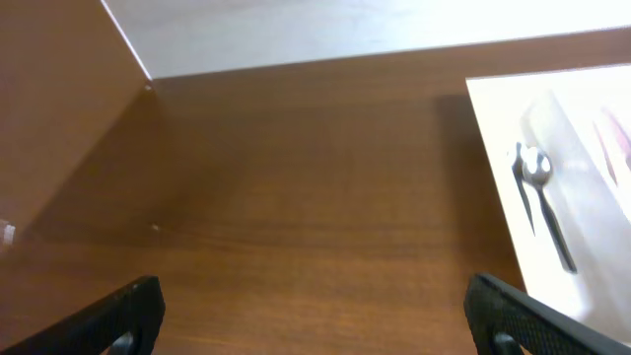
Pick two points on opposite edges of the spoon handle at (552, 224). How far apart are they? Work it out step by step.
Physical size ≈ 9.4 cm
Edges: (537, 188), (572, 272)
Apparent size = √((572 − 537)² + (272 − 188)²) = 91 px
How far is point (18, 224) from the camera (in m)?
0.462
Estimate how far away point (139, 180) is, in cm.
49.0
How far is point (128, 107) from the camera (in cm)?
65.5
